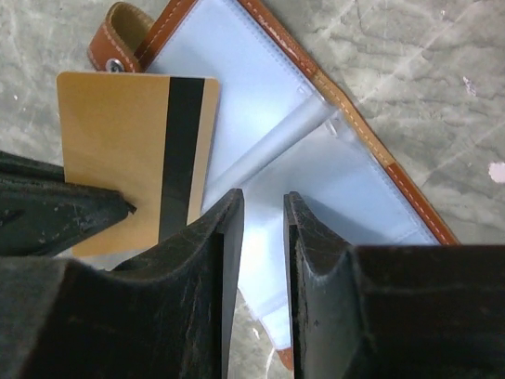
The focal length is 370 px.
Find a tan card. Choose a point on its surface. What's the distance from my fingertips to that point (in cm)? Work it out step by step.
Where the fingertips would meet: at (269, 194), depth ≈ 14.9 cm
Tan card: at (136, 130), depth ≈ 13.3 cm
Ahead = object depth - fingertip depth = 13.3 - 14.9 = -1.6 cm
Right of the fingertips ≈ -4.8 cm
Down from the fingertips ≈ -2.5 cm
Distance = √(ahead² + right² + down²) = √((-1.6)² + (-4.8)² + (-2.5)²) = 5.6 cm
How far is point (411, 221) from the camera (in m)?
0.130
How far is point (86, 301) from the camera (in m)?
0.033
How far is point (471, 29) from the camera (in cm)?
11.2
